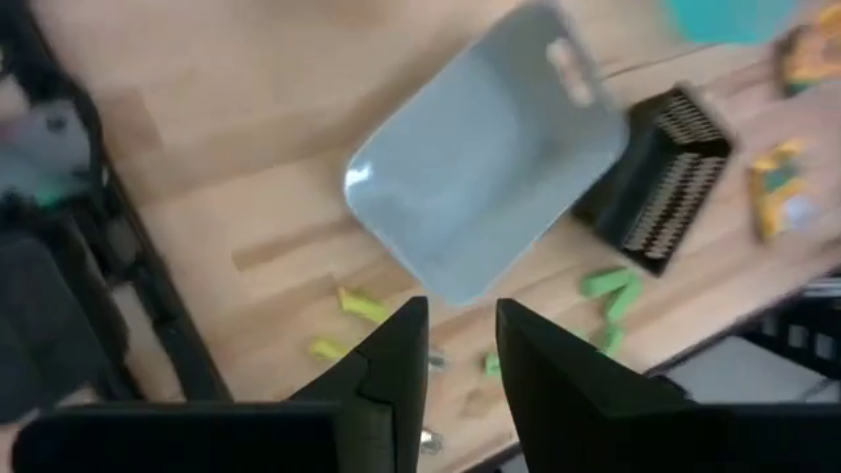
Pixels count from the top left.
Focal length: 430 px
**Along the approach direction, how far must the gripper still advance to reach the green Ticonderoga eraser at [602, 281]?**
The axial distance from the jaws to the green Ticonderoga eraser at [602, 281] is 30.2 cm.

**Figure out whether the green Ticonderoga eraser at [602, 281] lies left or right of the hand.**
To center on the green Ticonderoga eraser at [602, 281], the arm must translate right.

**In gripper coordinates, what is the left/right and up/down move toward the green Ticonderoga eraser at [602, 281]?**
To line the gripper up with the green Ticonderoga eraser at [602, 281] in its own frame, it should move 17.3 cm to the right and 13.5 cm down.

